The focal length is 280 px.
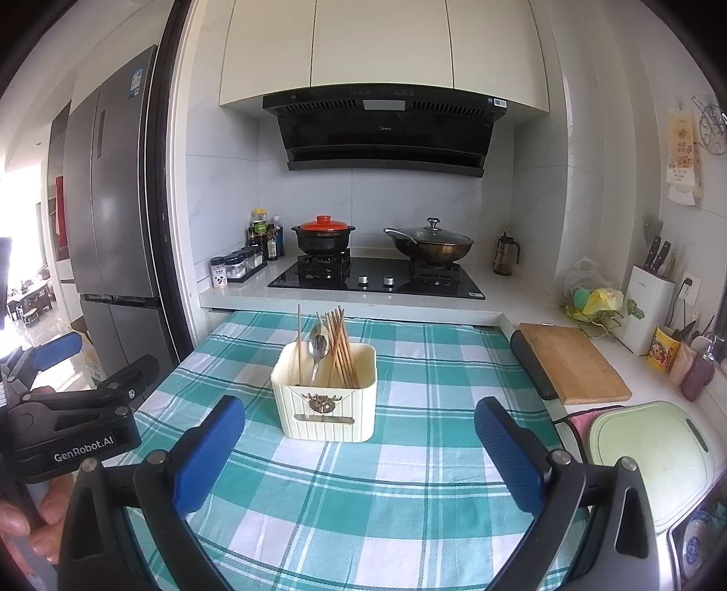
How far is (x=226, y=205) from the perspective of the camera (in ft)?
3.265

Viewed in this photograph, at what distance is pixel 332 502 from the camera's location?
0.331 meters

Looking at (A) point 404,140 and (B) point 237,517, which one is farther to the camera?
(A) point 404,140

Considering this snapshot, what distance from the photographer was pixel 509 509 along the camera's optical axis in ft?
0.957

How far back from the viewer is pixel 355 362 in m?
0.494

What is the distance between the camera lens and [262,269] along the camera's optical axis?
1139 mm

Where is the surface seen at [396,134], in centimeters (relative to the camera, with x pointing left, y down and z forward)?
(-15.3, -72.5, 95.1)

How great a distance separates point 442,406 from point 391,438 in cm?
13.2

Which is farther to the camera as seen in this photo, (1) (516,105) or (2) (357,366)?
(1) (516,105)

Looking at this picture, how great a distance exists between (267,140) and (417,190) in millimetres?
783

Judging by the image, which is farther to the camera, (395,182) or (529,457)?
(395,182)

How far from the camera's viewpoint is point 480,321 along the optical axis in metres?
0.796

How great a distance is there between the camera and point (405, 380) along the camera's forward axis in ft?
1.940

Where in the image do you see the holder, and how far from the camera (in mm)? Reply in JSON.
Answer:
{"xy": [325, 390], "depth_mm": 386}

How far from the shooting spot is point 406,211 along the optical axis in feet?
4.057

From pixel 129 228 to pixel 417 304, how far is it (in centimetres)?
107.8

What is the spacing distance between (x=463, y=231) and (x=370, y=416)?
1100 mm

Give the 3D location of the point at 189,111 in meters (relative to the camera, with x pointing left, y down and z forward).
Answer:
(0.565, -0.678, 0.615)
